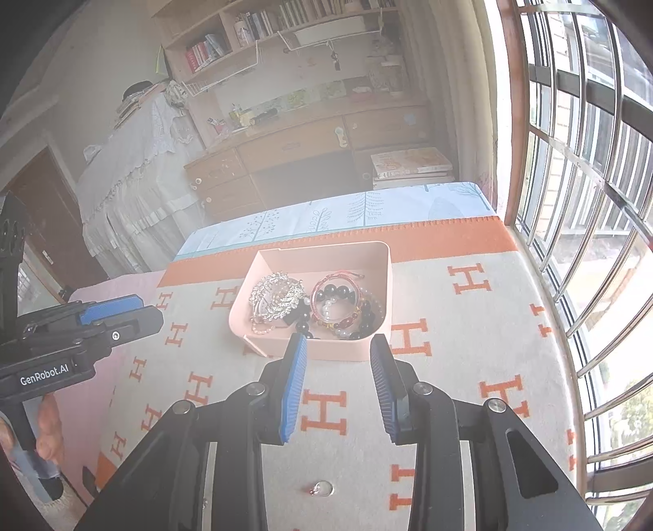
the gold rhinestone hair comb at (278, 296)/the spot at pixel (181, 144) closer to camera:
The gold rhinestone hair comb at (278, 296).
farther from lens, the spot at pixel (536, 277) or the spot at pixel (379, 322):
The spot at pixel (536, 277).
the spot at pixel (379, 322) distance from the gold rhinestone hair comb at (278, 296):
12.3 centimeters.
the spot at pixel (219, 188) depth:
112.3 centimeters.
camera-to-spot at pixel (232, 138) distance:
106.8 centimeters.
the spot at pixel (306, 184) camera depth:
128.2 centimeters.
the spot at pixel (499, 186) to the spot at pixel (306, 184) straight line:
100.8 centimeters.
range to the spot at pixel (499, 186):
49.9 centimeters.
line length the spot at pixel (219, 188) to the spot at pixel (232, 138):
27.9 centimeters.
